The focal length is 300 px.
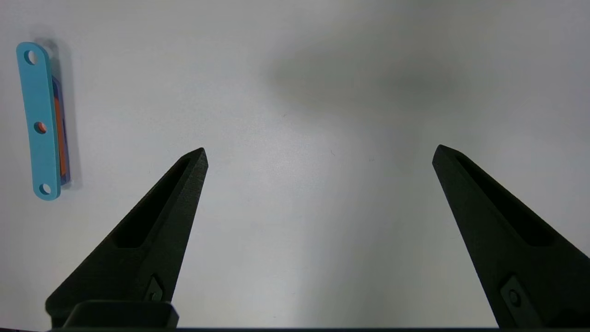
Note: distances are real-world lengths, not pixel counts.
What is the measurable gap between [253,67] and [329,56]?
5.3cm

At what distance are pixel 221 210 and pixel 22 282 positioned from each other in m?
0.214

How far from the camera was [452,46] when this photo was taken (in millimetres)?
198

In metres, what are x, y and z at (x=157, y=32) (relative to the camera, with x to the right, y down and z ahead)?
(-0.097, -0.095, 0.206)

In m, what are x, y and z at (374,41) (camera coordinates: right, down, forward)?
(0.052, -0.086, 0.200)

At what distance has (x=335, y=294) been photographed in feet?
0.857

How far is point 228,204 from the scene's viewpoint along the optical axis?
9.53 inches

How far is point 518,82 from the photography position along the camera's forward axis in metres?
0.202

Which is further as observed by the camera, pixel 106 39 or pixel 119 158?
pixel 119 158

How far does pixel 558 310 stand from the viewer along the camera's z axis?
6.5 cm

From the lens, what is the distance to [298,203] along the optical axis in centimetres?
23.8

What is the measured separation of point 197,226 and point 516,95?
25.7 cm

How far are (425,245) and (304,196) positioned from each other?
0.106 metres

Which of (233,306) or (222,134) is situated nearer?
(222,134)

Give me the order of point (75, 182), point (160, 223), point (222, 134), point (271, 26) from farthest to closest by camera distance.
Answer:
point (75, 182) → point (222, 134) → point (271, 26) → point (160, 223)

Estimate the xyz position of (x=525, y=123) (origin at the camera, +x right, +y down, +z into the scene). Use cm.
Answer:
(16.1, -3.2, 21.0)

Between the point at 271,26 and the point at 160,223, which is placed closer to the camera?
the point at 160,223

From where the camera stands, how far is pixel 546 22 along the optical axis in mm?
191

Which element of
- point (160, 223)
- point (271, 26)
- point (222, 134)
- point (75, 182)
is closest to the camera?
point (160, 223)

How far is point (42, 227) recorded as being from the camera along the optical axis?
26.2 cm

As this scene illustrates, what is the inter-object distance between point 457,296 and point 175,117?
273 mm

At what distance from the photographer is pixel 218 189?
0.239 metres

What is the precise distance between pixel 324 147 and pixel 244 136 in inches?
2.36
